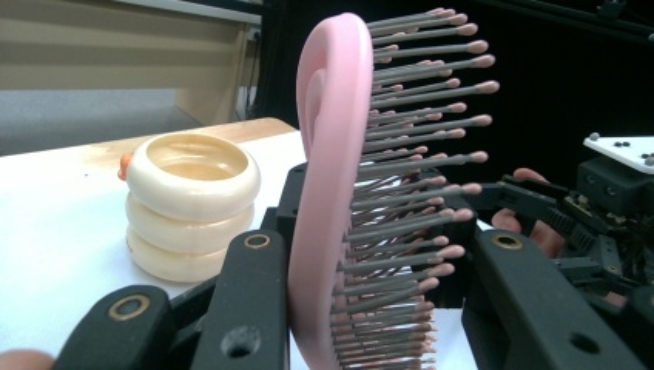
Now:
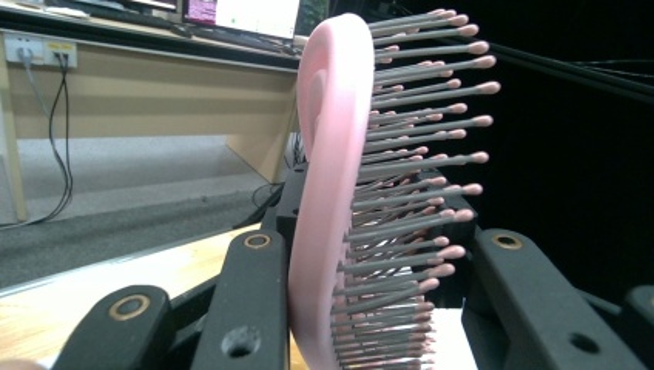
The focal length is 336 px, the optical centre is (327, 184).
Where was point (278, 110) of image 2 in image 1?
[224, 62]
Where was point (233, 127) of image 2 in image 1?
[177, 80]
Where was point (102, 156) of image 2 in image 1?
[35, 118]
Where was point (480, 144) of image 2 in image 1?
hidden
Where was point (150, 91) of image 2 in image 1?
[78, 38]
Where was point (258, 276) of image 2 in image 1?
on the gripper
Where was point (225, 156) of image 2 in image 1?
[175, 116]
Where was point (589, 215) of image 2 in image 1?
[515, 137]
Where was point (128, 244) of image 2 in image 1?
hidden
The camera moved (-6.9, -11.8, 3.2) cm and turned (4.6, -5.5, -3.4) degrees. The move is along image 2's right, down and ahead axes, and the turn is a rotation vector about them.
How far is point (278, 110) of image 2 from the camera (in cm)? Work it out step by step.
Same point in image 1: (224, 62)
Lens distortion: small
Corrected for the turn = (224, 62) rotated by (-4.6, 5.5, 3.4) degrees = (267, 90)
Parallax in y = 90 − 110 = -20 px
Pixels from centre = 90 − 184 = -94 px
Depth = (focal length × move down − pixels from centre × move ahead) / parallax = (336 × (-11.8) − (-94) × 3.2) / (-20) = (-3964.8 − (-300.8)) / (-20) = -3664 / (-20) = 183.2 cm
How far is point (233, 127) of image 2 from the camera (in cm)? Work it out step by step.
Same point in image 1: (177, 80)
Lens distortion: small
Corrected for the turn = (177, 80) rotated by (-4.6, 5.5, 3.4) degrees = (222, 105)
Parallax in y = 105 − 127 = -22 px
Pixels from centre = 105 − 184 = -79 px
Depth = (focal length × move down − pixels from centre × move ahead) / parallax = (336 × (-11.8) − (-79) × 3.2) / (-22) = (-3964.8 − (-252.8)) / (-22) = -3712 / (-22) = 168.7 cm
